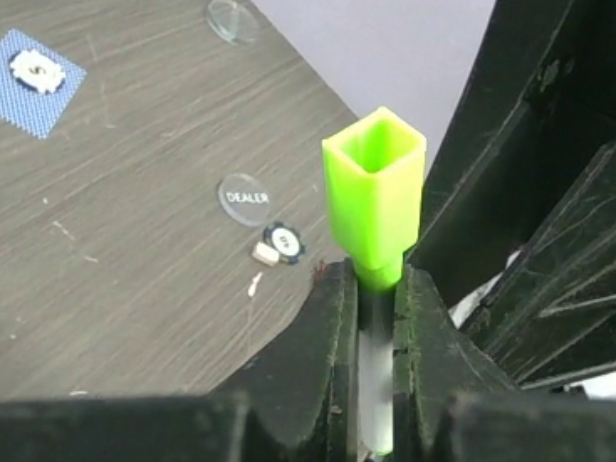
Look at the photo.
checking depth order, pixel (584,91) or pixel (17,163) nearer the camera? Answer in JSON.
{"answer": "pixel (584,91)"}

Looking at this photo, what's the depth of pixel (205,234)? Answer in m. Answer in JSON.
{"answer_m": 0.578}

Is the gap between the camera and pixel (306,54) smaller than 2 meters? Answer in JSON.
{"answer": true}

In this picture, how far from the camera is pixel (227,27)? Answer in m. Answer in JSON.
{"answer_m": 0.737}

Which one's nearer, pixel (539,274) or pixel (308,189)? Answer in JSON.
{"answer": "pixel (539,274)"}

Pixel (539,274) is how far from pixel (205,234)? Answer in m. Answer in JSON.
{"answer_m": 0.447}

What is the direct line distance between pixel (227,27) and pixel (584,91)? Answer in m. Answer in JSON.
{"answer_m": 0.608}

